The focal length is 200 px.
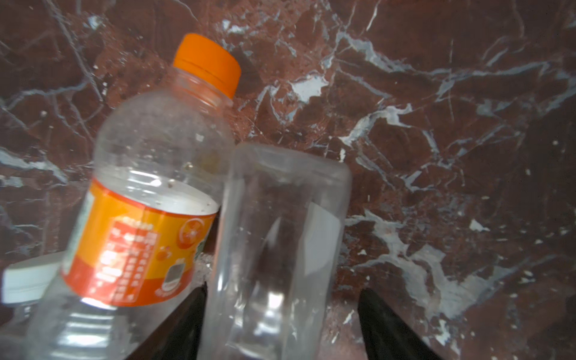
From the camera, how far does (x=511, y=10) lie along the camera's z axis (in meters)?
0.109

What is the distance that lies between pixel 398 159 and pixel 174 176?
0.385 ft

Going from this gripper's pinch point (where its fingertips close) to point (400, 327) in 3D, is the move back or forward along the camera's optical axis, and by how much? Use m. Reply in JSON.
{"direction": "back", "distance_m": 0.026}

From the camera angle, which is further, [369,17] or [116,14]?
[116,14]

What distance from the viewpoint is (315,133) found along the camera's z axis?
4.95 inches

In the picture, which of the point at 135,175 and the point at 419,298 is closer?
the point at 135,175

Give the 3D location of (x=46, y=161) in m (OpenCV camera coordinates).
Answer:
(-0.186, -0.015, 0.161)

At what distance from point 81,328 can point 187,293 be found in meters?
0.042

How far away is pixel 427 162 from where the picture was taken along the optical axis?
115 millimetres

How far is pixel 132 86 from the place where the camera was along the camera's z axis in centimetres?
14.9

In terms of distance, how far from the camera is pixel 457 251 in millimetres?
112

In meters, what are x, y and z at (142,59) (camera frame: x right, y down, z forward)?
(-0.100, -0.083, 0.148)

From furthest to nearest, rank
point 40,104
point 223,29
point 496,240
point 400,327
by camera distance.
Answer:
point 40,104
point 223,29
point 496,240
point 400,327

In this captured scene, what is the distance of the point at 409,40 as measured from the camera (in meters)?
0.118

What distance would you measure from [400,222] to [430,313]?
0.049 meters

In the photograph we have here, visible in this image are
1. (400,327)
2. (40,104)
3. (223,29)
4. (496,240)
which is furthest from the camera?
(40,104)

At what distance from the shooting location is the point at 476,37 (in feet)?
0.367

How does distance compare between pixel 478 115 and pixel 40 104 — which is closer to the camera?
pixel 478 115

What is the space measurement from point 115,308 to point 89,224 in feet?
0.113

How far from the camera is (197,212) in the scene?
93mm

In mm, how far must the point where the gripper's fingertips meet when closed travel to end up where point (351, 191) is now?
68

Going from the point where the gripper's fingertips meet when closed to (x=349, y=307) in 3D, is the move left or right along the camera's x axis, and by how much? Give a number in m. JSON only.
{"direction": "right", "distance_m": 0.042}

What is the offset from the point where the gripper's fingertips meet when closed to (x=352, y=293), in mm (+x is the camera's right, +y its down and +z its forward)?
(44, 12, 26)

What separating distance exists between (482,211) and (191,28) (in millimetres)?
209

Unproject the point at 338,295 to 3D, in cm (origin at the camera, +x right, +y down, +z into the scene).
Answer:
(3.5, 6.4, 12.2)

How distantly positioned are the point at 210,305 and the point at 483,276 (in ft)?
0.462

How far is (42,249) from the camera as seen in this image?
0.525 feet
